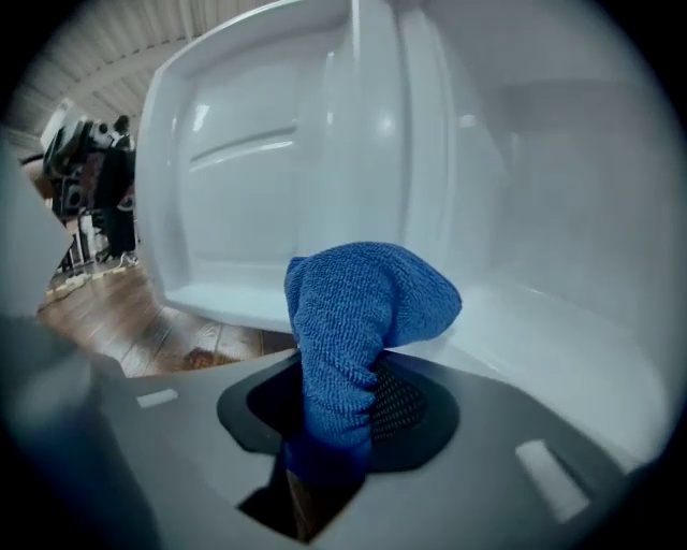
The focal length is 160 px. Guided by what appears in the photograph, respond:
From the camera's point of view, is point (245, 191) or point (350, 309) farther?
point (245, 191)

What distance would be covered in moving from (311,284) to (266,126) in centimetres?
13.3

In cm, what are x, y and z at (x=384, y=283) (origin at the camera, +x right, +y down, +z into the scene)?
(2.2, 0.6, 8.1)

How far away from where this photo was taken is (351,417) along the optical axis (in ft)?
0.204

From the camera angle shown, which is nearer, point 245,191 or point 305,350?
point 305,350

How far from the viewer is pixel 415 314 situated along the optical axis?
7.8 cm

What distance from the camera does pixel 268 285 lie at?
0.143 metres

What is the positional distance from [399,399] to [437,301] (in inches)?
2.03

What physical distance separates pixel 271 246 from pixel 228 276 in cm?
5.6

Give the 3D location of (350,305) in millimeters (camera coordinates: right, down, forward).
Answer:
(4, 16, 76)

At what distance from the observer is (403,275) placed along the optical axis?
79 mm

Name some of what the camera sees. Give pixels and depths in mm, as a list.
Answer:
- blue cloth (355,322): 74 mm

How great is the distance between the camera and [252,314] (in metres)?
0.133

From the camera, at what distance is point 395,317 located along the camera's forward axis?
81 mm

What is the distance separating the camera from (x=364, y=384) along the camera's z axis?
6.9cm

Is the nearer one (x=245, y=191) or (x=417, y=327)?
(x=417, y=327)

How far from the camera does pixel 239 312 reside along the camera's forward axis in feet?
0.438
